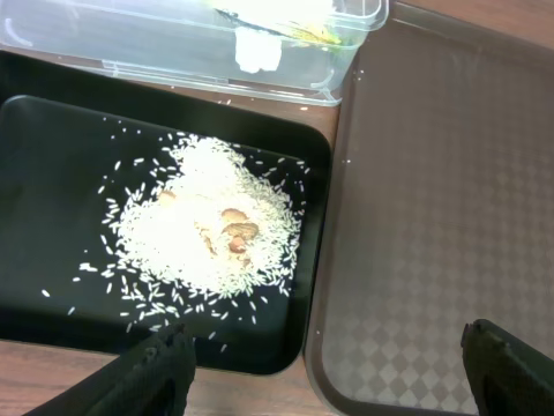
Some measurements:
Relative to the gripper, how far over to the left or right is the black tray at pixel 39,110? Left: 0.228 m
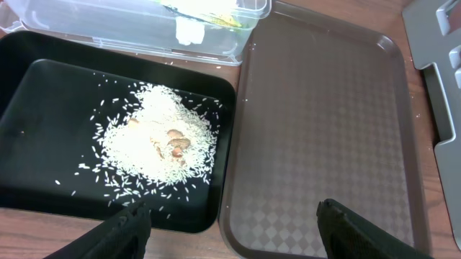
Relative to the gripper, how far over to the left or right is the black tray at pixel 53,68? Left: 0.228 m
